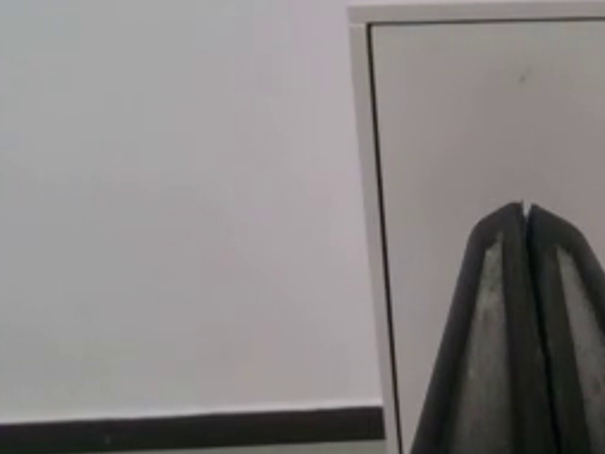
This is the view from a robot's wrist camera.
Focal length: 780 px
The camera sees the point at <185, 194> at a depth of 0.848 metres.
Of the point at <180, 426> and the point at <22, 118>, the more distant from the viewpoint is the point at <180, 426>.
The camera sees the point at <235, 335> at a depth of 0.984 metres.
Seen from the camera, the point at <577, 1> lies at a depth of 0.392 metres.
